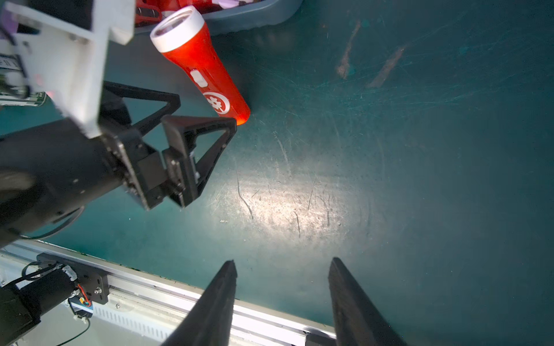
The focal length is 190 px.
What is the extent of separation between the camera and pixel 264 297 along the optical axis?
1.021 ft

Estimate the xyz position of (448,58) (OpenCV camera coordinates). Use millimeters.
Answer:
(179, -104, 200)

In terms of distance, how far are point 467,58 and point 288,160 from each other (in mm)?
211

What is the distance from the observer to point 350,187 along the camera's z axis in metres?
0.248

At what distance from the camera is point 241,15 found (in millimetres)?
183

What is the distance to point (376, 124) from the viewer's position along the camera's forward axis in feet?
0.747

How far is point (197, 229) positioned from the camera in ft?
1.054

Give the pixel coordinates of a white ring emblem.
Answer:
(215, 103)

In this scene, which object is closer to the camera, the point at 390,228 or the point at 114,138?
the point at 114,138

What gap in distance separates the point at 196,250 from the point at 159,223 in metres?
0.081

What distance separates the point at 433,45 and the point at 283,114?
0.171 m

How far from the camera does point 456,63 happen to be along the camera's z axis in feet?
0.654

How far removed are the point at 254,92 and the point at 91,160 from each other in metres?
0.182

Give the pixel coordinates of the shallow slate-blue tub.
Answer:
(257, 11)

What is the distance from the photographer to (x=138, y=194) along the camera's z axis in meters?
0.147

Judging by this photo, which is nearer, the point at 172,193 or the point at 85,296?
the point at 172,193

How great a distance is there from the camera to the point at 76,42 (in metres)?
0.117

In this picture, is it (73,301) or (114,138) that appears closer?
(114,138)

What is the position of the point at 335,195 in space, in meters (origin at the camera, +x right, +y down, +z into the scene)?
(0.079, 0.035, 0.254)
